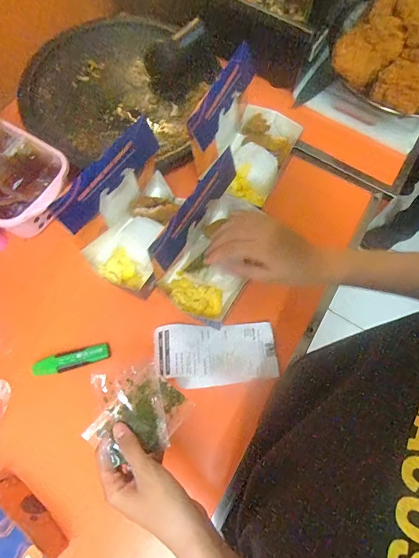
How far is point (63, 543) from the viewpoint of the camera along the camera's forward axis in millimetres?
412

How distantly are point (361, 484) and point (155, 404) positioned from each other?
205 millimetres

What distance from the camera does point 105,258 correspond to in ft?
1.677

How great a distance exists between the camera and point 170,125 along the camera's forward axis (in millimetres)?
621

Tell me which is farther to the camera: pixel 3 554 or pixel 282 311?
pixel 282 311

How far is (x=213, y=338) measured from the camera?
51.3 centimetres

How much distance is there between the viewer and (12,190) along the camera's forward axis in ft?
1.728

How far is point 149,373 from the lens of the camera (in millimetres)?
382

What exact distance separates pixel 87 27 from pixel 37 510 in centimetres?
78.8

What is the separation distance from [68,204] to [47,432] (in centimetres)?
33.5

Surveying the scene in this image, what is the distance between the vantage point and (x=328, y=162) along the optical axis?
0.652 metres

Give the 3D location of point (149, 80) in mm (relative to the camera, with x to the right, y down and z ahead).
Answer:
(-114, -373, 660)

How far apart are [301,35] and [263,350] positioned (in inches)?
21.75

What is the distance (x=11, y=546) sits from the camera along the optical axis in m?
0.380

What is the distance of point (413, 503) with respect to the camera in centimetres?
18.0

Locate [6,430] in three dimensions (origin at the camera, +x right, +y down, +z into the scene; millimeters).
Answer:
(-279, 208, 481)

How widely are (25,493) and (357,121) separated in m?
0.805

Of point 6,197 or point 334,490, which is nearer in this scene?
point 334,490

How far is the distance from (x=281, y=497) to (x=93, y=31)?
79.9cm

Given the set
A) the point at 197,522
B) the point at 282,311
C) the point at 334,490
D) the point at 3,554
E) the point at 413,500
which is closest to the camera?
the point at 413,500

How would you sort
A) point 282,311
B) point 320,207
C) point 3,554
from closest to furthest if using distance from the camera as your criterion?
point 3,554 → point 282,311 → point 320,207

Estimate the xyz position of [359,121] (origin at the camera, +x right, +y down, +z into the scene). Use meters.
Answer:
(0.288, -0.304, 0.676)
